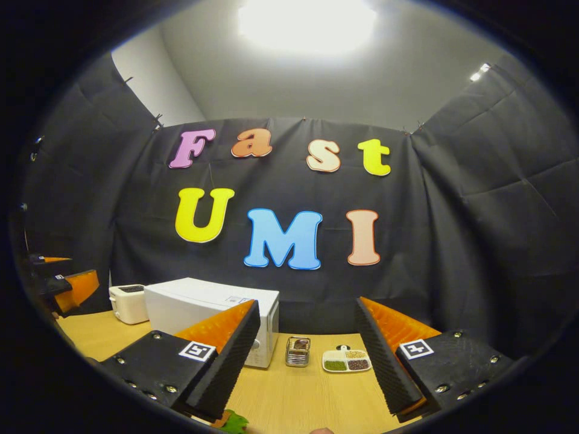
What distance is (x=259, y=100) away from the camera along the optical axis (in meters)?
2.08

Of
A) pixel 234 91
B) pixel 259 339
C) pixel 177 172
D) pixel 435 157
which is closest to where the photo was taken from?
pixel 259 339

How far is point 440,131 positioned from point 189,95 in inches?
110.52

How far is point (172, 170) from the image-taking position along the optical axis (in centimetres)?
98.0

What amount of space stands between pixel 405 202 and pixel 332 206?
16.07 inches

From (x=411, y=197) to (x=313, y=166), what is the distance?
1.844 ft

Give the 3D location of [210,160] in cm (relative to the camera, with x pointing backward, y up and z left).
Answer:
(-100.7, 36.5, 45.7)

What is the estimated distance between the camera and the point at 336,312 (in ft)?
2.49

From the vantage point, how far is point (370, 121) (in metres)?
2.15

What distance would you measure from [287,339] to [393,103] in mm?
2743

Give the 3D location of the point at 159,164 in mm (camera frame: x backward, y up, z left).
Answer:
(-992, 376, 837)

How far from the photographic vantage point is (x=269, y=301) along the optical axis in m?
0.58

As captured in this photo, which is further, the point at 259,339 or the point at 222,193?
the point at 222,193

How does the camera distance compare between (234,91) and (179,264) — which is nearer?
(179,264)

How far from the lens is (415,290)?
73.1cm

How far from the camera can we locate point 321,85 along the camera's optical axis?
1.73 m

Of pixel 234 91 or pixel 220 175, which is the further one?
pixel 234 91

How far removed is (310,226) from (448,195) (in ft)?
2.30

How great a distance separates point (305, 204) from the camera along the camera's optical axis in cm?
92.2

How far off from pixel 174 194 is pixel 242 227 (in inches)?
18.44

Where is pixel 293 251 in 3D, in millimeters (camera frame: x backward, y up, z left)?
(-866, -176, -17)

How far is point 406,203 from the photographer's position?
2.920ft

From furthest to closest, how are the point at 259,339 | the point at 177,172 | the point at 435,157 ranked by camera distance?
the point at 177,172 > the point at 435,157 > the point at 259,339
